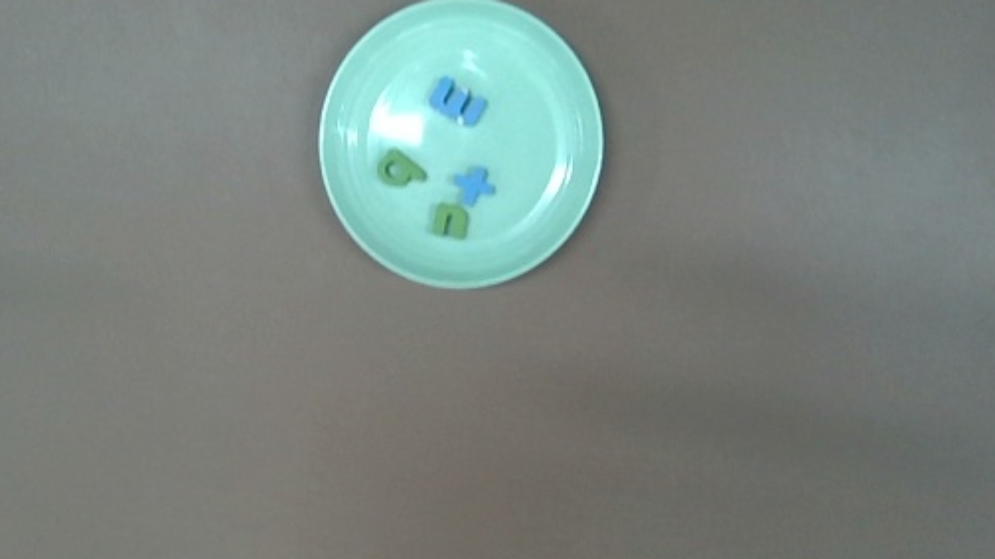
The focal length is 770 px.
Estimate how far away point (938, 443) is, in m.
0.593
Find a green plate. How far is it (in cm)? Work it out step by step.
Location: (585, 143)
Endpoints: (318, 143), (603, 143)
Apparent size = 603 - 318 = 285 px
Actual size: about 20.0 cm
Depth = focal length * actual size / apparent size = 770 * 20.0 / 285 = 54.0 cm
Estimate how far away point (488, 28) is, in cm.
53.4
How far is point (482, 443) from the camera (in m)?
0.609
